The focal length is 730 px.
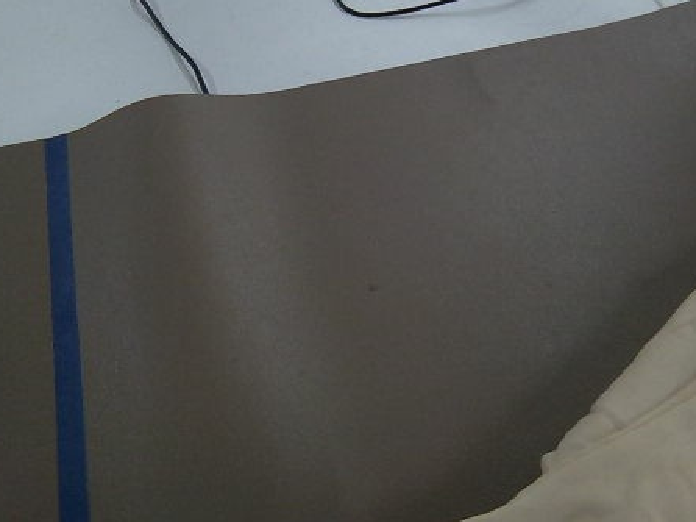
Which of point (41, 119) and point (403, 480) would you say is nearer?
point (403, 480)

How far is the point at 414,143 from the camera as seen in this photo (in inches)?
13.03

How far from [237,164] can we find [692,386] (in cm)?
20.6

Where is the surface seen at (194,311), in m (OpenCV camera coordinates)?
(-0.060, 0.020, 0.290)

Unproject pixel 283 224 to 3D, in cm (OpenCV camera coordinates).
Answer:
(-2.7, -1.6, 31.0)

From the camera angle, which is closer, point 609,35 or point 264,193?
point 264,193

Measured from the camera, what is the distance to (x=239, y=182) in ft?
1.058

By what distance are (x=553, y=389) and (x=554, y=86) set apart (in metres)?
0.155

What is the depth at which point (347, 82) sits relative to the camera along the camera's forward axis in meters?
0.352

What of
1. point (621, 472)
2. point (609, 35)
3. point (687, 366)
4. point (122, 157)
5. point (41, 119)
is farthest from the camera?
point (41, 119)

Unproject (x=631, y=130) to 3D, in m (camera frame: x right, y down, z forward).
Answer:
(0.132, -0.061, 0.331)

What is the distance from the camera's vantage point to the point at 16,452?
0.265 meters

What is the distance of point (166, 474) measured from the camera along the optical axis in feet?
0.848

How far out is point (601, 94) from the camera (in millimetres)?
342

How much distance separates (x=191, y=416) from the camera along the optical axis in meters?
0.269

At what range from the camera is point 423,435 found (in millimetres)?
262

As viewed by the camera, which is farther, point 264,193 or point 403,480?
point 264,193

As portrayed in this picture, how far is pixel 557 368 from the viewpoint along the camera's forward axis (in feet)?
0.897

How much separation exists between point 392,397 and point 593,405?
0.072m

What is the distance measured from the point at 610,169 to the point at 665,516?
15.1cm

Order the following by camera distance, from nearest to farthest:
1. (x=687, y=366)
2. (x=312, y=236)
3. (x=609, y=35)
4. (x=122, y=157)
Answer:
1. (x=687, y=366)
2. (x=312, y=236)
3. (x=122, y=157)
4. (x=609, y=35)

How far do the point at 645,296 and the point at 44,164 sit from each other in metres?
0.266
